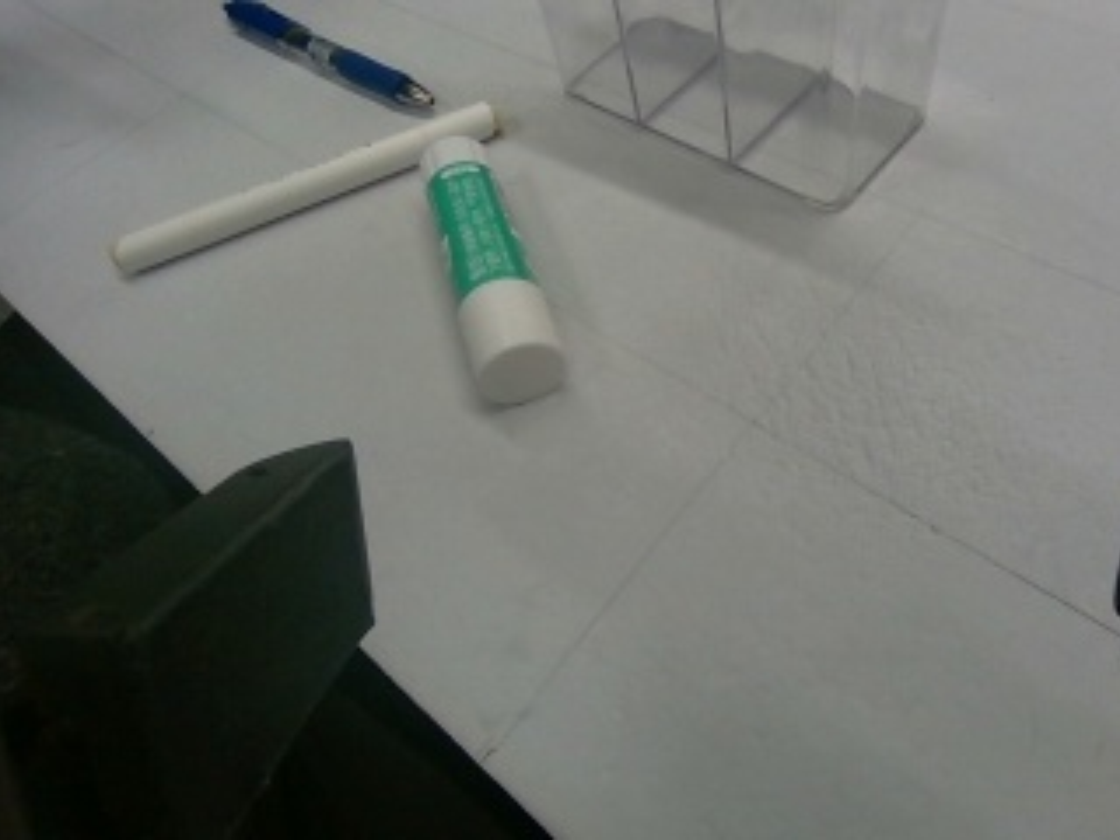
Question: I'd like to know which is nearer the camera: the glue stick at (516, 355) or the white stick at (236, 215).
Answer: the glue stick

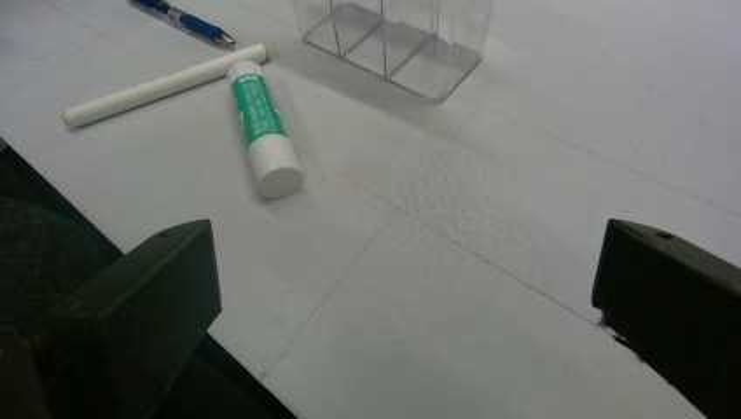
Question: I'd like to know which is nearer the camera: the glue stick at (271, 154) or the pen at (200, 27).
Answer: the glue stick

